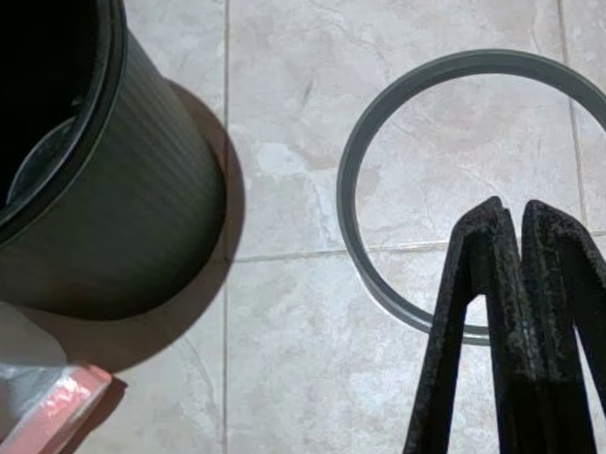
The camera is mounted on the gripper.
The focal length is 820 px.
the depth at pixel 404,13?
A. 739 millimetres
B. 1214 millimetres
A

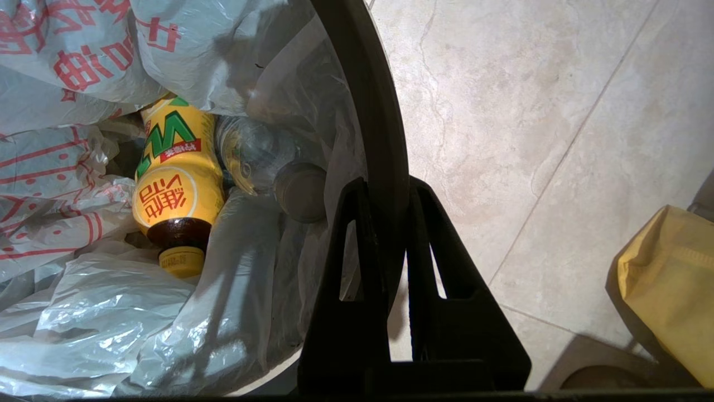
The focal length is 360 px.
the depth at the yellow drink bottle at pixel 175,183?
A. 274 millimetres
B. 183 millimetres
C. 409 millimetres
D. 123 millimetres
A

